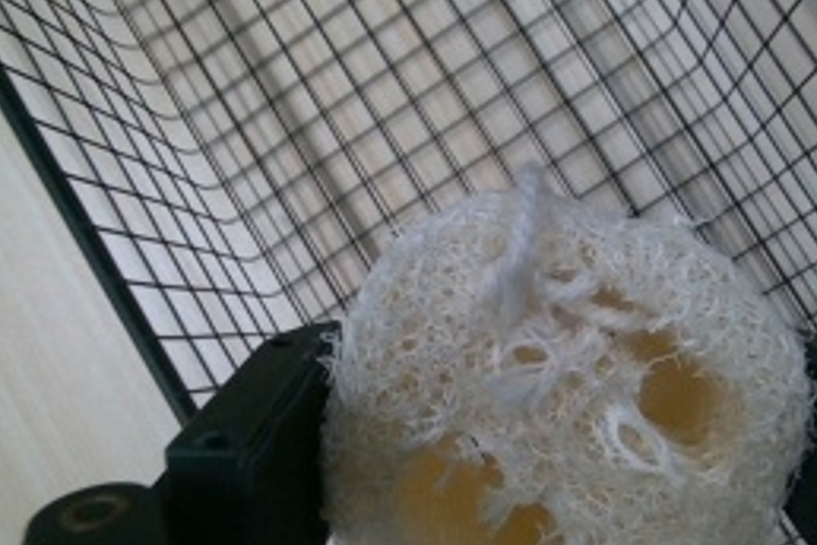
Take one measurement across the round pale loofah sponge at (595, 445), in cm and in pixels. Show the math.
True span ≈ 5.1 cm
Edges: (333, 379), (784, 494)
Span in pixels = √((784 - 333)² + (494 - 379)²) = 465 px
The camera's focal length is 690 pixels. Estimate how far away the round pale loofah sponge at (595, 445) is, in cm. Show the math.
Depth = focal length · true span / span in pixels = 690 · 5.1 / 465 = 7.6 cm
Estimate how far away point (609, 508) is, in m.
0.072
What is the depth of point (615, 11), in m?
0.203
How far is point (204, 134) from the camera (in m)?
0.216
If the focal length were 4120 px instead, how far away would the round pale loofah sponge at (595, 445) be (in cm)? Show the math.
Depth = focal length · true span / span in pixels = 4120 · 5.1 / 465 = 45.2 cm
